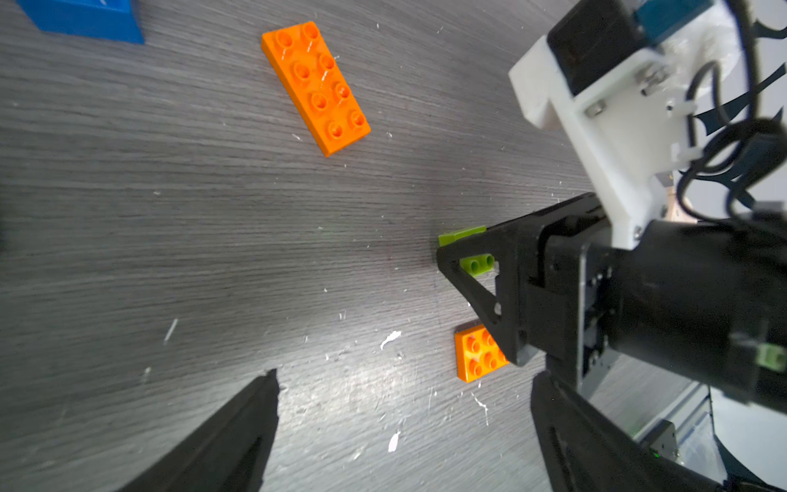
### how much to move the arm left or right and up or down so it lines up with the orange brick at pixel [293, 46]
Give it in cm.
Approximately 5.6 centimetres to the left and 10.6 centimetres up.

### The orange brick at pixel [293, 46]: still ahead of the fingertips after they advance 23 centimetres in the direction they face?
No.

